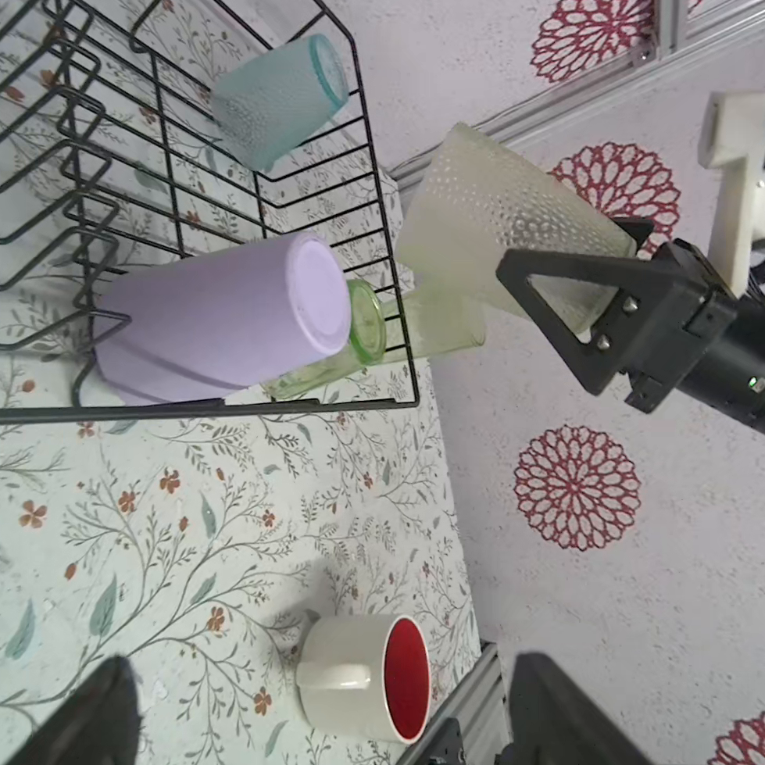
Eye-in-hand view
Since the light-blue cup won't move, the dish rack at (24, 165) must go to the right in the image to meet it.
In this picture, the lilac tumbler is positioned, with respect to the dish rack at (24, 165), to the right.
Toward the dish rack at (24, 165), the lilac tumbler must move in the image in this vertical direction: up.
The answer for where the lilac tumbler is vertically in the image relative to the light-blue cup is down.
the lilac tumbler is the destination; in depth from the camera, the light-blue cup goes closer
